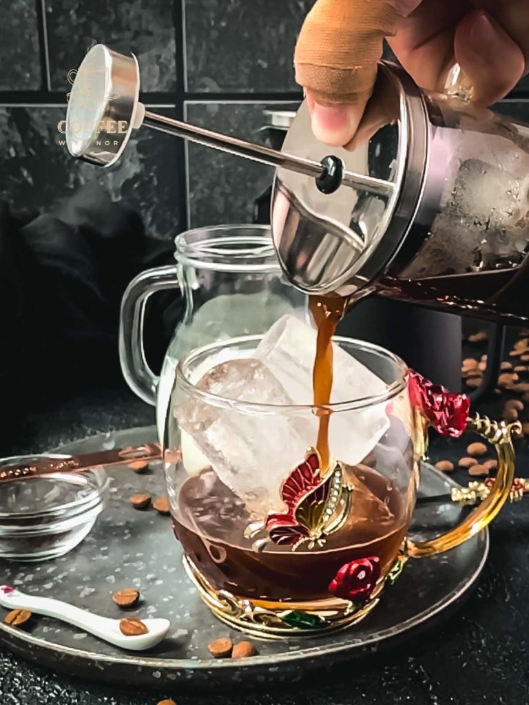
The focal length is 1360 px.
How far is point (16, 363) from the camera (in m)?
0.757
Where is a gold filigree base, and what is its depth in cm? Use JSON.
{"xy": [280, 613], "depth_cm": 50.8}
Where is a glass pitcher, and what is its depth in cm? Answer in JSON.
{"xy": [210, 297], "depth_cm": 59.6}
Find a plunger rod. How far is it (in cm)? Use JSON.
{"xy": [259, 152], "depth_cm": 45.7}
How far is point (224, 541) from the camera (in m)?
0.508
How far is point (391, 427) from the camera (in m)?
0.519
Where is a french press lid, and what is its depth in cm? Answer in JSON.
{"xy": [309, 180], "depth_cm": 49.1}
